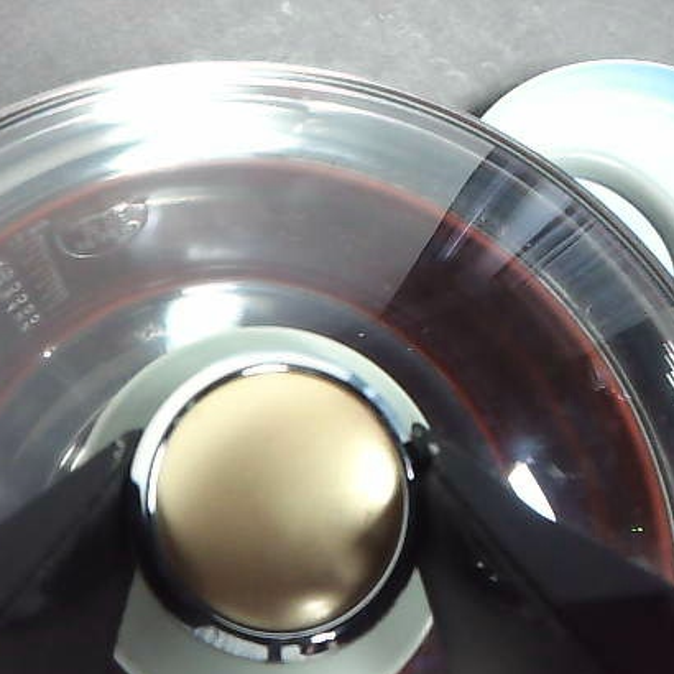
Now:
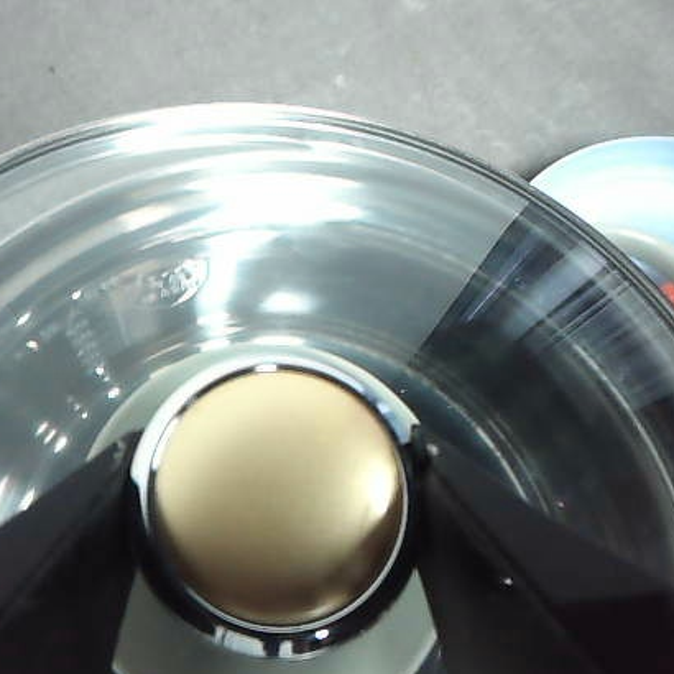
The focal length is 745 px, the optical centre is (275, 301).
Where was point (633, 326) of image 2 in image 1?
[601, 260]
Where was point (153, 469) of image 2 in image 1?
moved
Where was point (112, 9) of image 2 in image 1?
out of view
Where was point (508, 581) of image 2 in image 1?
on the gripper
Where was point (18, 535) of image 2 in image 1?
on the gripper
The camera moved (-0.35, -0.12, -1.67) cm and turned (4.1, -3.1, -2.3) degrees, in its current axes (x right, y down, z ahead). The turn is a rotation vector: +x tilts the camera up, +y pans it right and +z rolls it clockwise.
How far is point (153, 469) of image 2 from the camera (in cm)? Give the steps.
In image 1: it moved, so can't triangulate
Depth: about 11.0 cm
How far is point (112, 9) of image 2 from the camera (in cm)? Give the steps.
In image 1: out of view, so can't triangulate
Depth: about 42.2 cm
